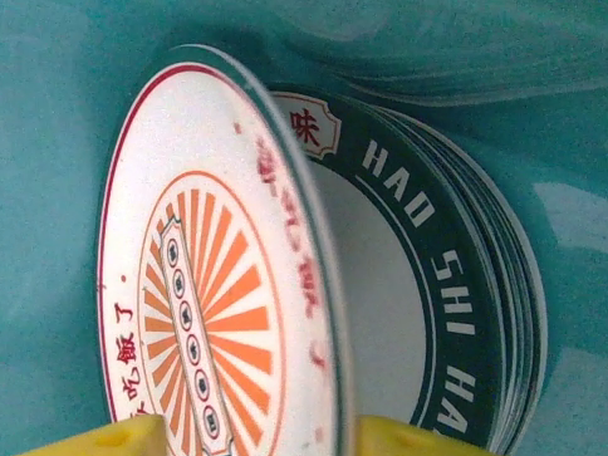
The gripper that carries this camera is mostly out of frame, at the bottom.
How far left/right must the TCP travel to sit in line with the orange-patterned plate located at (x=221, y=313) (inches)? 0.4 in to the left
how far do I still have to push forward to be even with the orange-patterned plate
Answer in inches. 1.7 in
